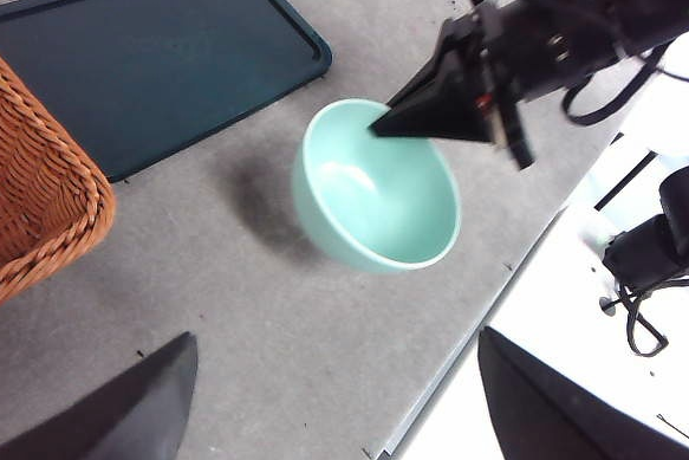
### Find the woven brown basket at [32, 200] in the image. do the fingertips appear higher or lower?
The fingertips are lower in the image.

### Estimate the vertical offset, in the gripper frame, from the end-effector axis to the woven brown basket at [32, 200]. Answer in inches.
It's 1.3 inches down.

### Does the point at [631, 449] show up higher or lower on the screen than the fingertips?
The point at [631, 449] is lower in the 2D image.

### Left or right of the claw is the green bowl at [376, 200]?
The green bowl at [376, 200]? right.

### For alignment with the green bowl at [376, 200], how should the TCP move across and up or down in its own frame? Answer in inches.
Move the gripper 1.1 inches to the right and 2.5 inches down.

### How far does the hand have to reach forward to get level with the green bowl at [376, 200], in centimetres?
29.3 centimetres in the pointing direction.

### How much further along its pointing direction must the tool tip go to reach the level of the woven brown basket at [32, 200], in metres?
Around 0.202 metres to go.

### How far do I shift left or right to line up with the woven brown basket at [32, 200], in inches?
7.3 inches to the left or so.

